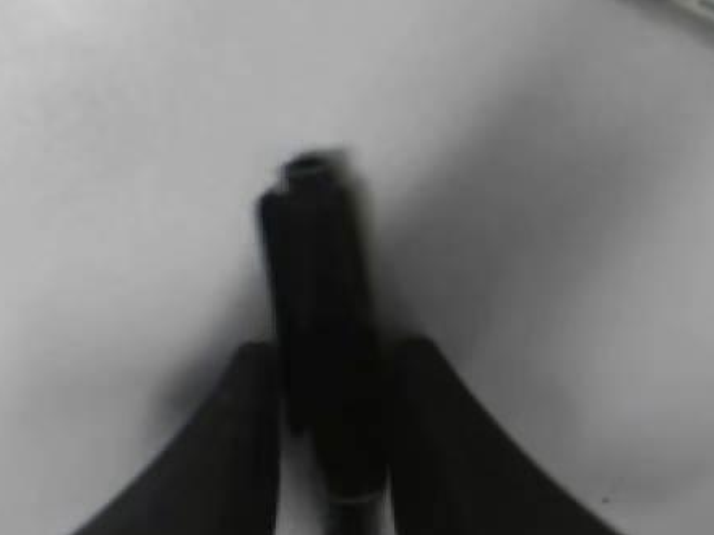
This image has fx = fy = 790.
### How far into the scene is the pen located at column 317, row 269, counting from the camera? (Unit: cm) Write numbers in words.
eleven centimetres

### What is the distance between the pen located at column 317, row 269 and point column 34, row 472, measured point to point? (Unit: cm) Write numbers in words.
six centimetres

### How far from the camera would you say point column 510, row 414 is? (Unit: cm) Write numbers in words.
twelve centimetres

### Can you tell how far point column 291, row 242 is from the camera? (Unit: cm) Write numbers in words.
eleven centimetres

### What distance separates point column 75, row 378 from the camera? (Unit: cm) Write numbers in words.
twelve centimetres

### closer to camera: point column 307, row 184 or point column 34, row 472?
point column 307, row 184

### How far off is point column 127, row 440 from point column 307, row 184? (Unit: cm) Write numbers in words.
five centimetres

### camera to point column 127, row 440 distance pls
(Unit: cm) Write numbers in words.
twelve centimetres

